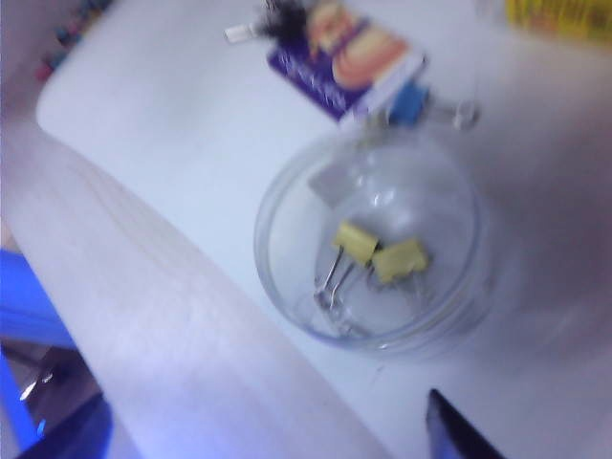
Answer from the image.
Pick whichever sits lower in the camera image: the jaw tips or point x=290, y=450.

point x=290, y=450

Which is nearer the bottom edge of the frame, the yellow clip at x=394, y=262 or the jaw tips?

the jaw tips

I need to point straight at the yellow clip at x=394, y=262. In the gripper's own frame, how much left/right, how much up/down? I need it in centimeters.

5.0 centimeters right, then 5.2 centimeters down

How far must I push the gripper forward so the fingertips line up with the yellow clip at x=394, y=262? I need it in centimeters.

12.2 centimeters

